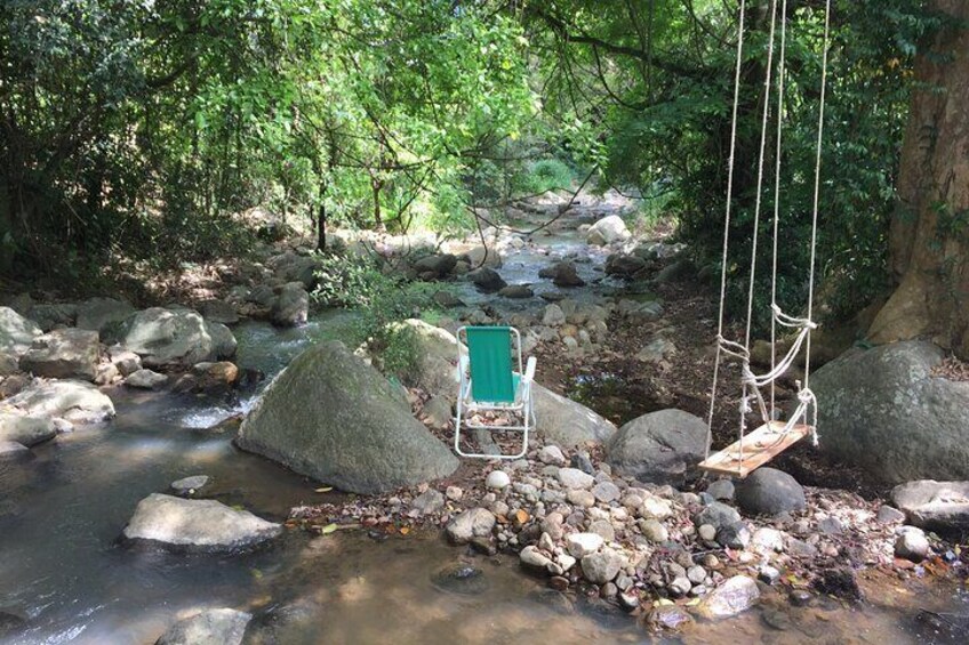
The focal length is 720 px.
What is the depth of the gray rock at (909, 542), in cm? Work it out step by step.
Opposite edges: (913, 526), (913, 562)
Actual span ≈ 21.0 cm
Span in the image = 562 - 526 = 36 px
Depth = focal length * actual span / span in the image = 720 * 21.0 / 36 = 420.0 cm
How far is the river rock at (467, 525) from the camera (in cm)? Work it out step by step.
Opposite edges: (445, 531), (495, 519)
Actual span ≈ 32.1 cm
Span in the image = sqrt((495 - 445)^2 + (531 - 519)^2) = 51 px
Depth = focal length * actual span / span in the image = 720 * 32.1 / 51 = 453.2 cm
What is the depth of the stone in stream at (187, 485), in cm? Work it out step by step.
Opposite edges: (170, 488), (210, 478)
Actual span ≈ 29.3 cm
Span in the image = sqrt((210 - 170)^2 + (488 - 478)^2) = 41 px
Depth = focal length * actual span / span in the image = 720 * 29.3 / 41 = 514.5 cm
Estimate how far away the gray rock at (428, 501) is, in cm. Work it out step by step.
Opposite edges: (412, 501), (444, 501)
Actual span ≈ 21.4 cm
Span in the image = 444 - 412 = 32 px
Depth = focal length * actual span / span in the image = 720 * 21.4 / 32 = 481.5 cm
